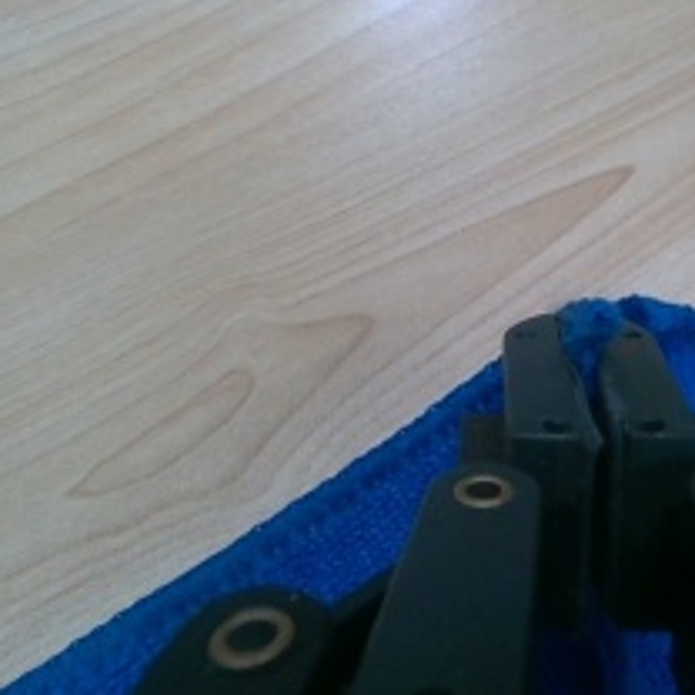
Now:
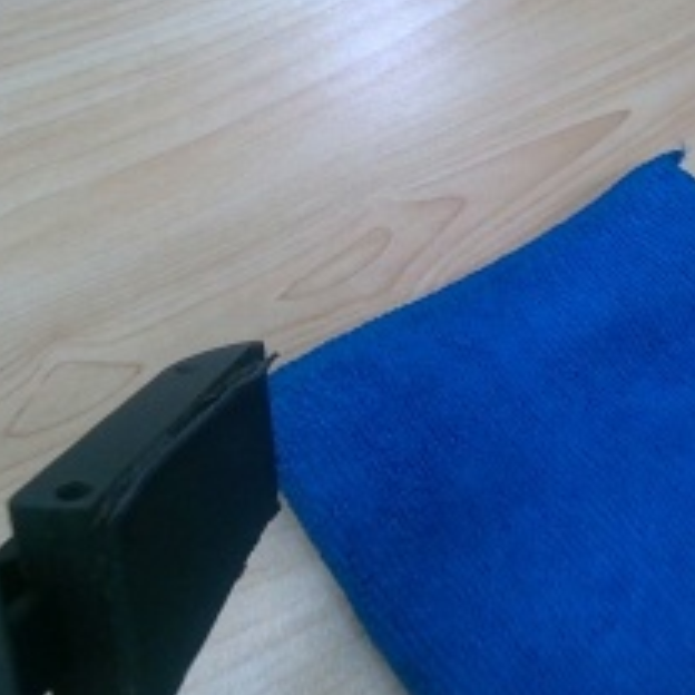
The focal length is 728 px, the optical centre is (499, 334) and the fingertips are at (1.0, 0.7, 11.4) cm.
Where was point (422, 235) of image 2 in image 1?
[301, 381]
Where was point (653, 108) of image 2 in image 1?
[667, 163]
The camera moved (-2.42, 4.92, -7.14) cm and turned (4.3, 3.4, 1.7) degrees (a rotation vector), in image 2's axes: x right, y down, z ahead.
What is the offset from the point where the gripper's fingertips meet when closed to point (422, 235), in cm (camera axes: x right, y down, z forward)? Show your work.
Same point in image 1: (301, 381)
Lens distortion: small
With the camera's turn undone = (301, 381) rotated by (-4.3, -3.4, -1.7) degrees = (254, 444)
Shift in y = 444 - 235 = 209 px
Pixels from centre = 444 - 334 = 110 px
Depth = (focal length * move down - pixels from centre * move ahead) / shift = (728 * 4.92 - 110 * (-7.14)) / 209 = (3581.76 - (-785.4)) / 209 = 4367.16 / 209 = 20.9 cm
Right of the camera = (x - centre x) * depth / focal length = (422 - 499) * 20.9 / 728 = -2.2 cm
Down from the camera = (y - centre y) * depth / focal length = (235 - 334) * 20.9 / 728 = -2.8 cm
From the fingertips = (right, down, depth) - fingertips = (-2.2, -2.8, 20.9) - (1.0, 0.7, 11.4) = (-3.2, -3.5, 9.5) cm
Between the fingers? no
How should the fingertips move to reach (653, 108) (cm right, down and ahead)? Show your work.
Same point in image 1: (667, 163)
Lens distortion: small
With the camera's turn undone = (667, 163) rotated by (-4.3, -3.4, -1.7) degrees = (616, 217)
Shift in y = 217 - 108 = 109 px
Pixels from centre = 217 - 334 = -117 px
Depth = (focal length * move down - pixels from centre * move ahead) / shift = (728 * 4.92 - (-117) * (-7.14)) / 109 = (3581.76 - 835.38) / 109 = 2746.38 / 109 = 25.2 cm
Right of the camera = (x - centre x) * depth / focal length = (653 - 499) * 25.2 / 728 = 5.3 cm
Down from the camera = (y - centre y) * depth / focal length = (108 - 334) * 25.2 / 728 = -7.8 cm
From the fingertips = (right, down, depth) - fingertips = (5.3, -7.8, 25.2) - (1.0, 0.7, 11.4) = (4.3, -8.5, 13.8) cm
Between the fingers? no
